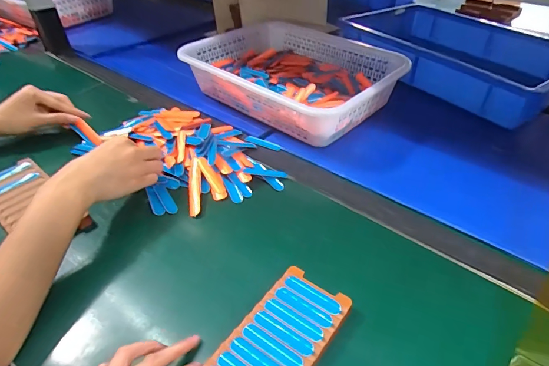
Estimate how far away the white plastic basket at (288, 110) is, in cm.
66.0
